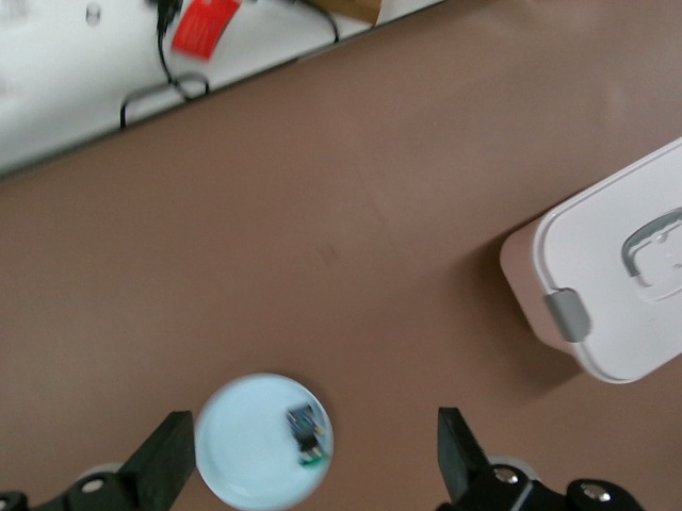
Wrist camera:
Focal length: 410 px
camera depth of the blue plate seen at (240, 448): 58.1 cm
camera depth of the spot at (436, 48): 64.8 cm
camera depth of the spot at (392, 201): 62.9 cm
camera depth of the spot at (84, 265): 56.8 cm
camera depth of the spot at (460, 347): 63.2 cm
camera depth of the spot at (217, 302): 58.9 cm
